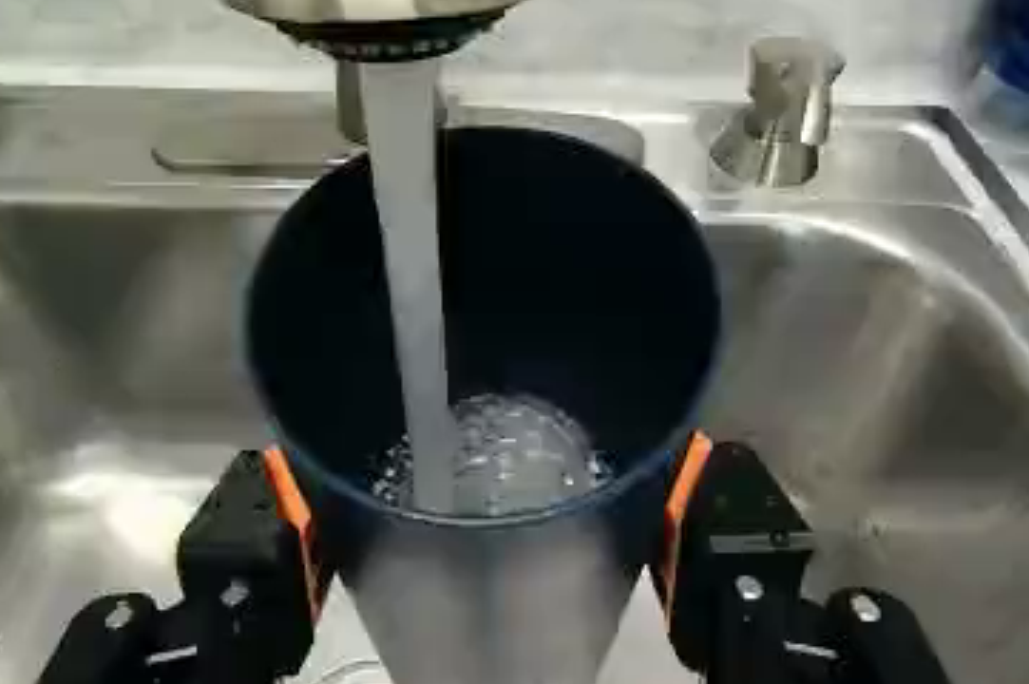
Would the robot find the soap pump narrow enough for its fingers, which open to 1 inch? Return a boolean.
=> False
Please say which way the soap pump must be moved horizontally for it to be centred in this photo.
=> Left.
